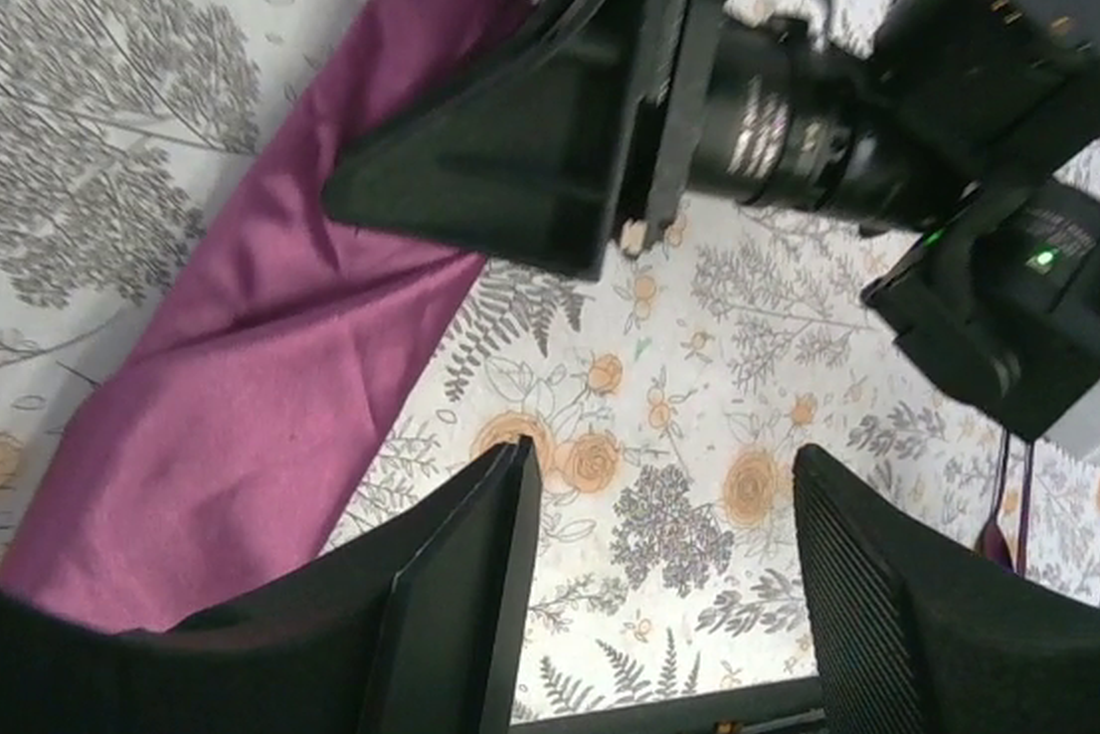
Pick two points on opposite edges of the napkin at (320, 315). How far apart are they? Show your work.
True size: about 8.2 cm
Edges: (207, 235), (415, 382)
Apparent size = sqrt((415 - 207)^2 + (382 - 235)^2) = 255 px
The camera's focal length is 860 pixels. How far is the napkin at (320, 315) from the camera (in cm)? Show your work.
Distance = focal length * true size / apparent size = 860 * 8.2 / 255 = 27.7 cm
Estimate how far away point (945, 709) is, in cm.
6.7
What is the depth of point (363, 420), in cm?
29.4
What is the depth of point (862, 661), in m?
0.096
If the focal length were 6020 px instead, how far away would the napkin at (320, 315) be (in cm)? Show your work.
Distance = focal length * true size / apparent size = 6020 * 8.2 / 255 = 193.6 cm
